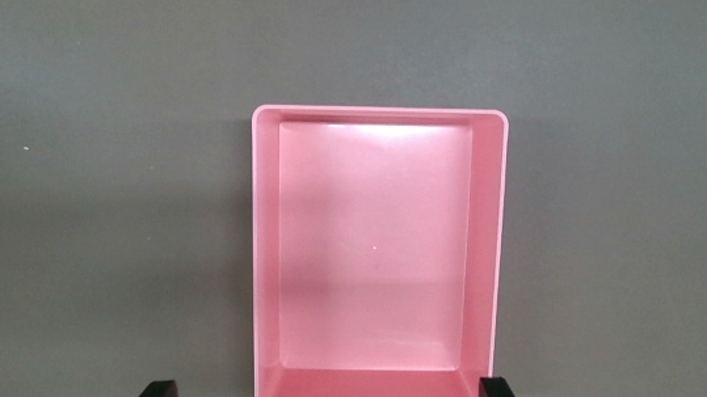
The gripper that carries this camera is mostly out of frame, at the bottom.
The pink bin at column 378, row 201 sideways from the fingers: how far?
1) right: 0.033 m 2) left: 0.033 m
1
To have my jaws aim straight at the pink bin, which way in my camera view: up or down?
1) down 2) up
2
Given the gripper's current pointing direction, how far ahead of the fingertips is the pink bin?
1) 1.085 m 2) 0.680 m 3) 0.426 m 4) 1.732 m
3
